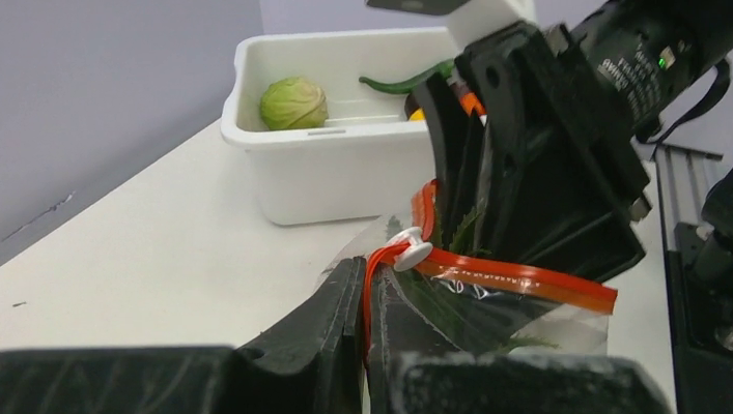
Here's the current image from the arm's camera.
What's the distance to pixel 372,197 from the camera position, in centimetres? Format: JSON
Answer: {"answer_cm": 53.8}
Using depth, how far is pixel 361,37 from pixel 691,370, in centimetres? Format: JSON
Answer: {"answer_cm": 59.9}
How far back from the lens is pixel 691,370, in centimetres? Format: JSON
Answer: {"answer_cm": 40.1}
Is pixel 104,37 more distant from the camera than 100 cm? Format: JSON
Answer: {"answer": false}
